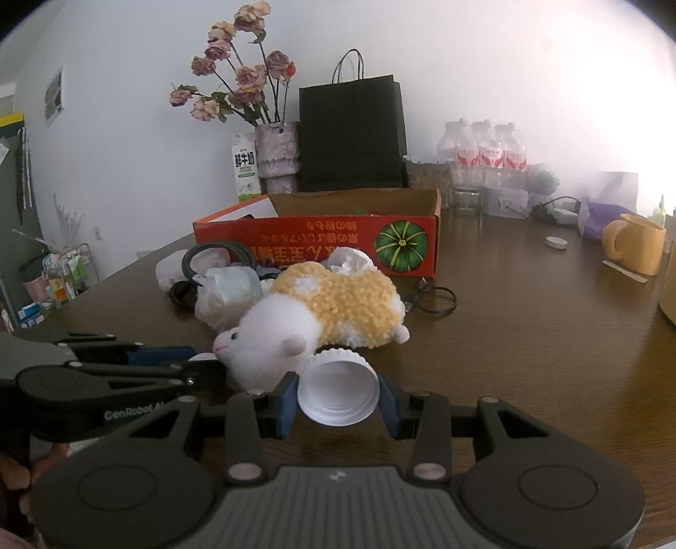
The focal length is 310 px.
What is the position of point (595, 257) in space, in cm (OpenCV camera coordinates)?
(42.1, -7.7, 38.5)

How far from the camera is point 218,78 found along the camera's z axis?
0.786m

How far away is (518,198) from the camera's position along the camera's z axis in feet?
1.915

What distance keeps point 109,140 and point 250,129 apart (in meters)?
0.857

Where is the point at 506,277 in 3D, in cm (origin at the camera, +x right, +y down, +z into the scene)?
(20.2, -3.3, 34.0)

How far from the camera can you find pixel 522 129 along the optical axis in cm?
60.2

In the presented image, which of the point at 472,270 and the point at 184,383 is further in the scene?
the point at 472,270

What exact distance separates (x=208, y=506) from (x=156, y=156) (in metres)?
1.346

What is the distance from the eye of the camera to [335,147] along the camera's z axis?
69.5cm

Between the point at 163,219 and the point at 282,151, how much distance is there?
2.309ft

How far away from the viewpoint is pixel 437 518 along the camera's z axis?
0.140ft

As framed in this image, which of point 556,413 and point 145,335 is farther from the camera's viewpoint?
point 145,335

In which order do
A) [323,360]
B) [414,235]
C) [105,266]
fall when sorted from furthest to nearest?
[105,266]
[414,235]
[323,360]

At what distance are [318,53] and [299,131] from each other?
0.268m

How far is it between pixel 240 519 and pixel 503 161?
0.814m

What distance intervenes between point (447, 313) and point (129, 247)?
5.059ft

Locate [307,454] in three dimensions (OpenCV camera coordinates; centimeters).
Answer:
(-1.8, 8.4, 16.2)

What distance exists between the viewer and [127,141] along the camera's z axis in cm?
100.5

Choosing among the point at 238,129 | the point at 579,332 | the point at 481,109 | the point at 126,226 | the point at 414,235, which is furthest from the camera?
the point at 126,226

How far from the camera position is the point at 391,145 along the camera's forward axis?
2.114 feet

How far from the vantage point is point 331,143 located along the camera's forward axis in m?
0.694

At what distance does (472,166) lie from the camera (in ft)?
2.131
